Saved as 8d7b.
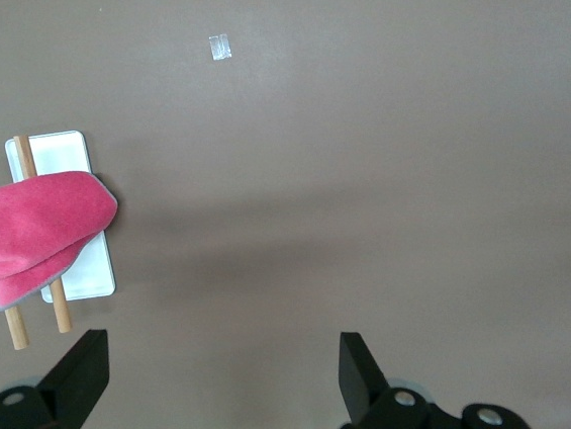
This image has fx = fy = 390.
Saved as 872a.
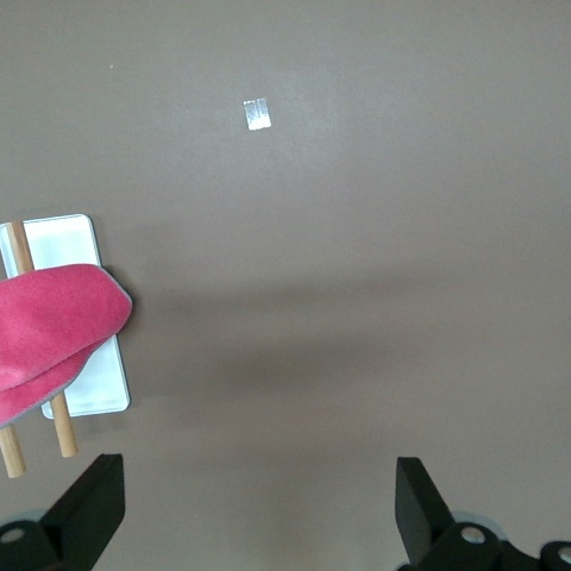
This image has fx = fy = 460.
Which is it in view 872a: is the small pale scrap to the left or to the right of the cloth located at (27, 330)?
right
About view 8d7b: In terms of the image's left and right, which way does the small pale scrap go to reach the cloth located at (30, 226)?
left
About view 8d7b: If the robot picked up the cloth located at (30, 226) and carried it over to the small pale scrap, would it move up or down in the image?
up
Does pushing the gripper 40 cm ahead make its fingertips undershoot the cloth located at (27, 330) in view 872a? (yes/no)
no
